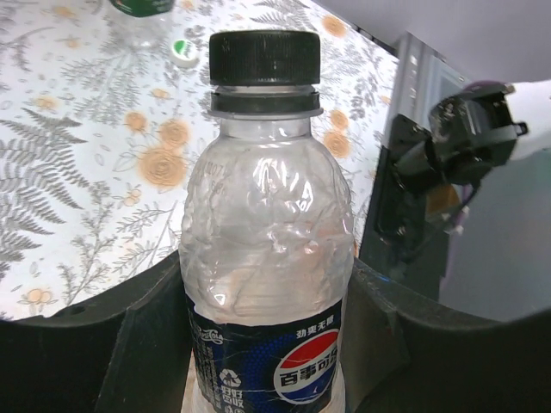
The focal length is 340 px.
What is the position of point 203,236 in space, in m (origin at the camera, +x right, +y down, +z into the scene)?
(-0.017, 0.007, 0.091)

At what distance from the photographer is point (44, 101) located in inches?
12.36

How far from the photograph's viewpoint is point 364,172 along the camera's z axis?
436 mm

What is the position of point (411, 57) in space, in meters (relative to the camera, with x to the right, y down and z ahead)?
(0.241, -0.259, 0.567)

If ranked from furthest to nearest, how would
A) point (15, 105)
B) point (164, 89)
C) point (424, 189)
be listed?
point (424, 189)
point (164, 89)
point (15, 105)

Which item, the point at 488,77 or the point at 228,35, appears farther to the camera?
the point at 488,77

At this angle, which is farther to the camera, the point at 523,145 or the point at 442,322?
the point at 523,145

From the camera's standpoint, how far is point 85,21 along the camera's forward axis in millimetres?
359

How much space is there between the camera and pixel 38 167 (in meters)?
0.293

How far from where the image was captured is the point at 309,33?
0.081m

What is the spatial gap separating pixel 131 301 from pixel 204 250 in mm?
22

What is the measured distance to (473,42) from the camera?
22.18 inches

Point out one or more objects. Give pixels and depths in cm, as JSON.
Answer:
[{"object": "dark-blue-labelled bottle", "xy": [265, 224], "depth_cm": 8.4}, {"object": "loose green cap", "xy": [181, 50], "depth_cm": 37.8}]

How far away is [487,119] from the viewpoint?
0.324m

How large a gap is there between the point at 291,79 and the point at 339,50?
18.96 inches

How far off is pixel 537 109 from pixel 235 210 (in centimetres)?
35.6

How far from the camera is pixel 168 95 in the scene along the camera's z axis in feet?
1.201

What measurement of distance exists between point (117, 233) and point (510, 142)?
0.373 m
